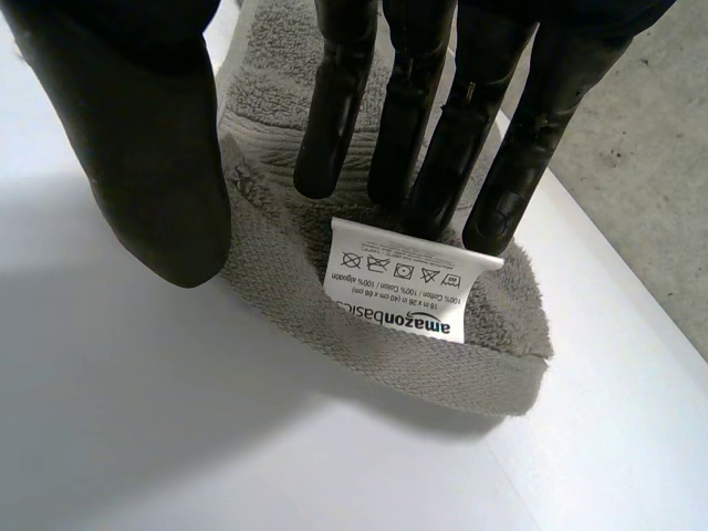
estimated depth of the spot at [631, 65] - 55.9 centimetres
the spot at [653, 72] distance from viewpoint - 54.6 centimetres
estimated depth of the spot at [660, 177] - 55.3 centimetres
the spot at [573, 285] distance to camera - 40.7 centimetres
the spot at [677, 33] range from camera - 52.7 centimetres
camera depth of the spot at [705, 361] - 54.1 centimetres
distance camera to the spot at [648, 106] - 55.2 centimetres
